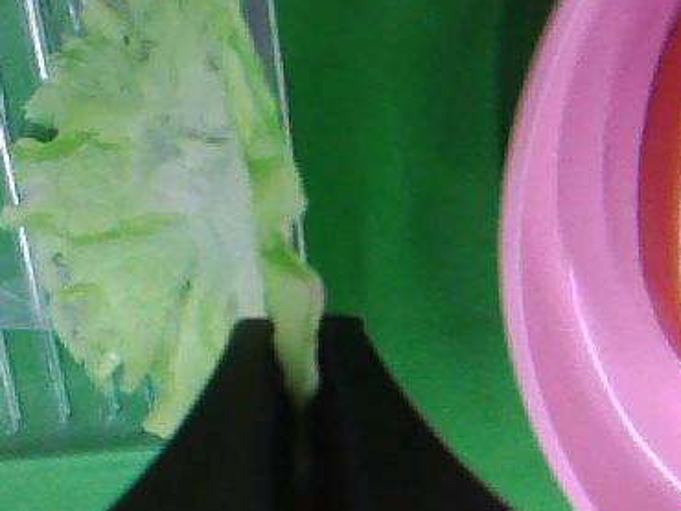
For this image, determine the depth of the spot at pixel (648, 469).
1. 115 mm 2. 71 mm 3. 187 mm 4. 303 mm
3

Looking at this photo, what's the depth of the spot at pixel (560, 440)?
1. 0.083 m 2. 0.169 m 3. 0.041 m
2

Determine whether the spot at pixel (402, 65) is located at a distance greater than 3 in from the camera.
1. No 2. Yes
2

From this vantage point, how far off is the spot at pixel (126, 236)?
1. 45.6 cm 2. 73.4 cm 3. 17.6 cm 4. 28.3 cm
3

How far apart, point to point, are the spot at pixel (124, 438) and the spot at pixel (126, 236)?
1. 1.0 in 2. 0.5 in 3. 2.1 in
3

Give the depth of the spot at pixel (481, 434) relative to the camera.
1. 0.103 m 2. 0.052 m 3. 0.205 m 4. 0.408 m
3

